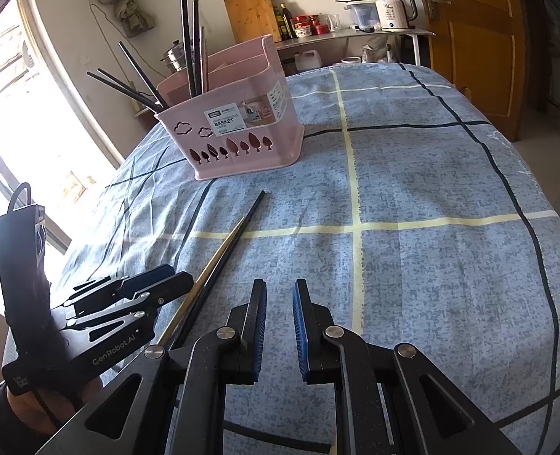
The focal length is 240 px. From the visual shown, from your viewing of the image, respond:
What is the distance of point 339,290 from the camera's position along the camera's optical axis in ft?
0.50

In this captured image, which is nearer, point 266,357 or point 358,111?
point 266,357

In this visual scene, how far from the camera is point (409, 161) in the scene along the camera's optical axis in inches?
7.85

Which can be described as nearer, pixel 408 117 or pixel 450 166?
pixel 450 166

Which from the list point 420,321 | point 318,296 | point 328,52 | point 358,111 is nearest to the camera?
point 420,321

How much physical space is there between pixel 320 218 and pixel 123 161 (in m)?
1.56

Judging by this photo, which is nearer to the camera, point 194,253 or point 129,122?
point 194,253

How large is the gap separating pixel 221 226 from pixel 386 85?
1.223 feet

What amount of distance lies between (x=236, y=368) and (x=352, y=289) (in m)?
0.10

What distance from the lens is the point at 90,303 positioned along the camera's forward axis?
143mm

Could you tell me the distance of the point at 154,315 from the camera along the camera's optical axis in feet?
0.46

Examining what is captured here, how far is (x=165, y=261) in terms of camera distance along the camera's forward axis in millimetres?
224

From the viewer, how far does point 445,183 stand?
0.17 metres

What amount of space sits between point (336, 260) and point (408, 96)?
30.6 centimetres

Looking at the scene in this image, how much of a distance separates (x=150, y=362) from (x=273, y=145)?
23.2 cm

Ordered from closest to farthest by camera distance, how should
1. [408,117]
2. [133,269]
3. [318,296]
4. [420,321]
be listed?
[420,321]
[318,296]
[133,269]
[408,117]

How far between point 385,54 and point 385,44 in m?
0.07

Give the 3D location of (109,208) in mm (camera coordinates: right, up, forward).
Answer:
(-324, 36, 360)

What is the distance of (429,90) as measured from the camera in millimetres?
287

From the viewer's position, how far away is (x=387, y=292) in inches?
5.45

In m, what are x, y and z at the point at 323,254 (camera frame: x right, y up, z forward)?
(0.032, -0.020, 0.172)

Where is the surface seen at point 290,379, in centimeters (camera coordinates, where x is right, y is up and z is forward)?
(0.7, -9.4, 12.3)

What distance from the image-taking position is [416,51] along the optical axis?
2.489 ft
